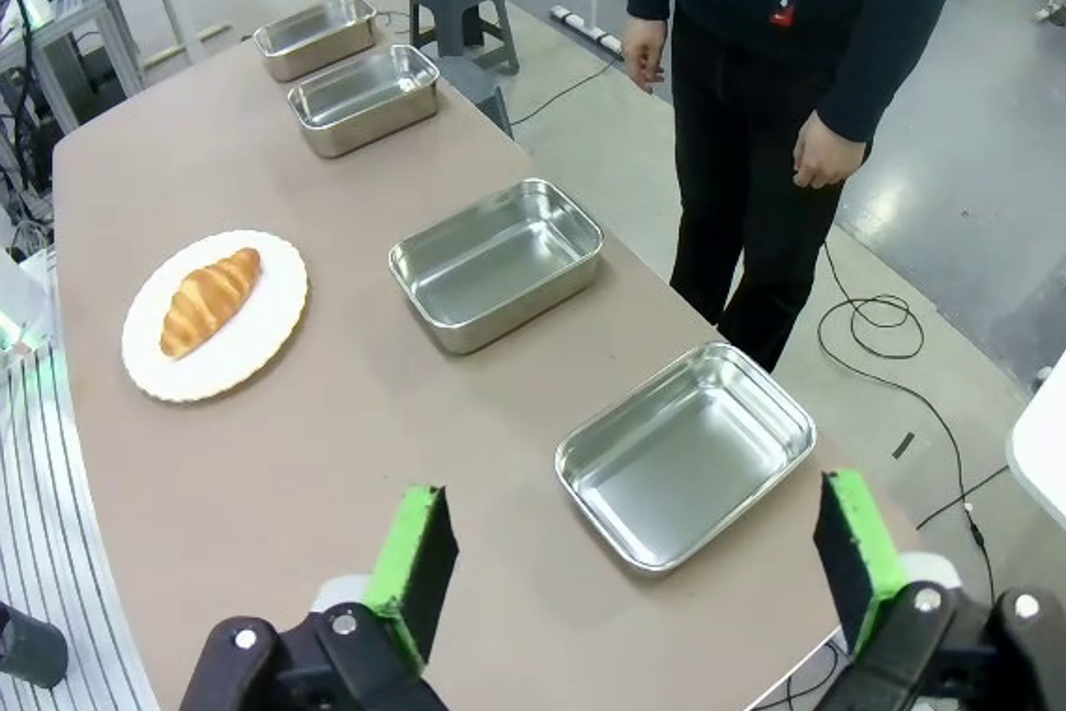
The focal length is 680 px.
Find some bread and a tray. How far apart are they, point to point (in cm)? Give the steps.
Bread: at (214, 290), depth ≈ 61.1 cm
Tray: at (666, 468), depth ≈ 54.4 cm
Offset in the image plane ≈ 47.2 cm
Depth offset = 61.1 - 54.4 = 6.7 cm
Total distance = √(offset in the image plane² + depth offset²) = √(47.2² + 6.7²) = 47.7 cm
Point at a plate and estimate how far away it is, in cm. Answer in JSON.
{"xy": [259, 328], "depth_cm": 61.4}
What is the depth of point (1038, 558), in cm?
128.2
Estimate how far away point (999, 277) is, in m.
1.836
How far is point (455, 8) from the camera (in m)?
2.159
